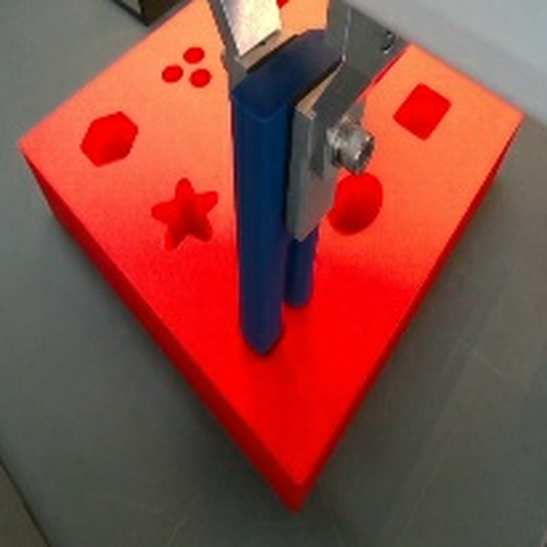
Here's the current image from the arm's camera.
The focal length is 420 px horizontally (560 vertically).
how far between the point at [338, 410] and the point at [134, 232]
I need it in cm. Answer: 12.8 centimeters
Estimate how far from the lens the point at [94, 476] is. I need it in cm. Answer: 21.9 centimeters
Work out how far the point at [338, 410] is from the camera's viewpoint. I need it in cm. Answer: 18.6 centimeters
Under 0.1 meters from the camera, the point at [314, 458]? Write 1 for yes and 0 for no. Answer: 0
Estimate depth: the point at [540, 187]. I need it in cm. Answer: 30.6 centimeters
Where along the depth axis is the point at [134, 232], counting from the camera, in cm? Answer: 22.5 centimeters
